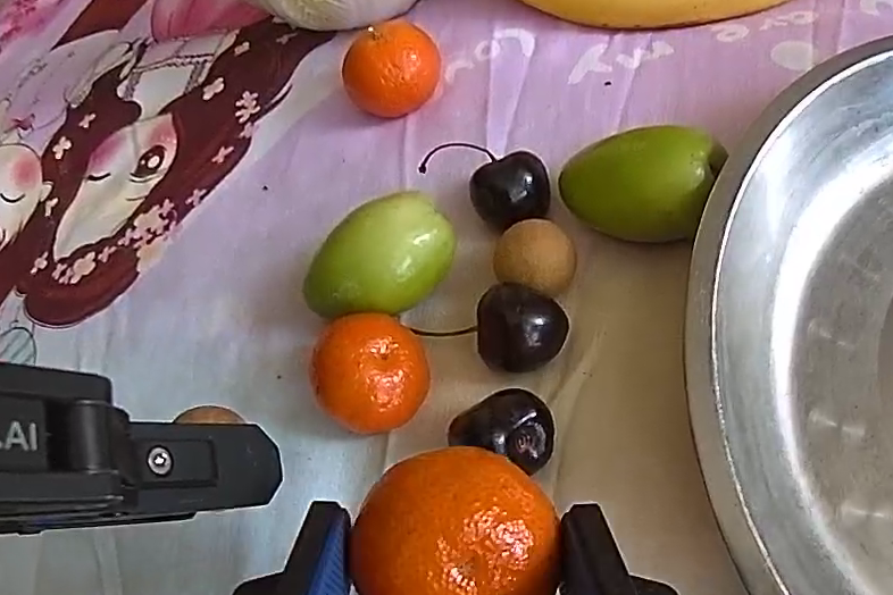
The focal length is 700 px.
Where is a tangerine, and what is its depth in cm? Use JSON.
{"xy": [456, 538], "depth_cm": 10.9}
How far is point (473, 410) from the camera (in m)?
0.198
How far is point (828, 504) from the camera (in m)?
0.171
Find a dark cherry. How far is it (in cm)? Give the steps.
Position in the image: (512, 420)
Opposite edges: (466, 410), (554, 441)
Size in the image = sqrt((554 - 466)^2 + (441 - 410)^2) = 93 px
True size ≈ 2.7 cm
Depth = focal length * true size / size in the image = 700 * 2.7 / 93 = 20.3 cm
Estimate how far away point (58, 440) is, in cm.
8.6
